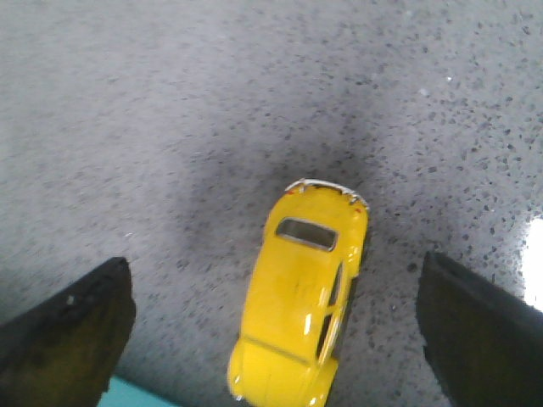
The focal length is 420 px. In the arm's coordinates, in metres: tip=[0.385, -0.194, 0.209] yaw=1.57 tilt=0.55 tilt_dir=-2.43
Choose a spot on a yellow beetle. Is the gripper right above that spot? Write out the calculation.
Yellow beetle: pixel (283, 365)
Where the gripper would land: (314, 279)
Error right in the picture ≈ -0.013 m
Error up in the picture ≈ -0.035 m
Picture right, in the arm's axes = (cos(yaw), sin(yaw)) = (cos(1.57), sin(1.57)) = (0.001, 1.000)
Picture up, in the arm's axes = (-sin(yaw), cos(yaw)) = (-1.000, 0.001)
Move = error right × picture right + error up × picture up = -0.013 × (0.001, 1.000) + (-0.035) × (-1.000, 0.001) = (0.035, -0.013) m
Target = tip + move = (0.385, -0.194) + (0.035, -0.013) = (0.420, -0.207) m
Distance to move = √(0.035² + (-0.013)²) = 0.037 m
Lined up (within 0.02 m)? 0.037 ≥ 0.02, so no
